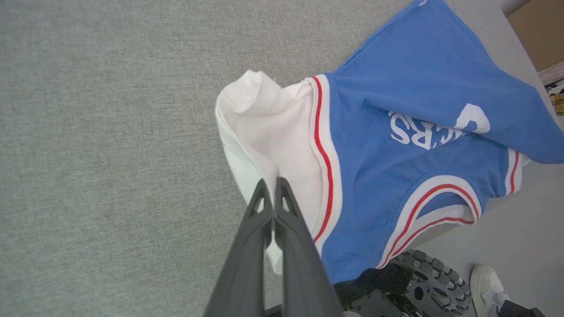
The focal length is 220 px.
**Question:** Which of point (185, 167) and point (429, 93) is the camera farther from? Use a full sentence.
**Answer:** Given point (185, 167) and point (429, 93), the farther one from the lens is point (429, 93).

**Question:** How big is the depth gap between point (475, 202) and point (238, 245)? Use a full sentence.
**Answer:** The depth of point (475, 202) exceeds that of point (238, 245) by 17.2 cm.

**Question:** From the camera, how far is point (249, 267)? Use a full sentence.
**Answer:** Relative to the camera, point (249, 267) sits at a depth of 6.3 cm.

**Question:** At what distance from the camera does point (349, 115) appear? Use a full sentence.
**Answer:** The estimated depth of point (349, 115) from the camera is 18.4 cm.

**Question:** Estimate depth: point (277, 189). Use a full sentence.
**Answer:** The camera sees point (277, 189) at a depth of 9.7 cm.

